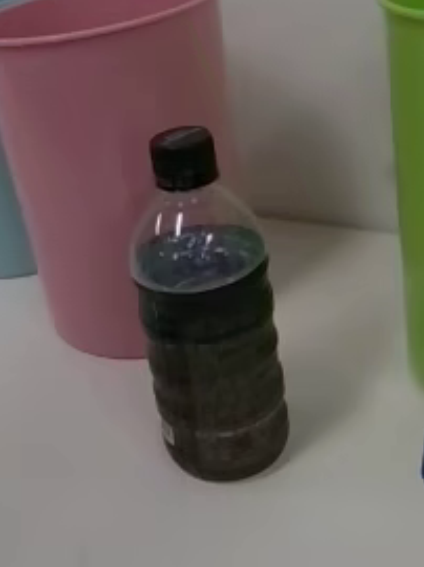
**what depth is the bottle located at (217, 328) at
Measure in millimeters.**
398mm

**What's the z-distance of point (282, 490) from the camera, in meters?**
0.437m

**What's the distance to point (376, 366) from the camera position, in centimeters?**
51.5cm

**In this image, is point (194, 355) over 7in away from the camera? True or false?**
True

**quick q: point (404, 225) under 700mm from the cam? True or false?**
True

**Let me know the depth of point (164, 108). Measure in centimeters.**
46.9cm

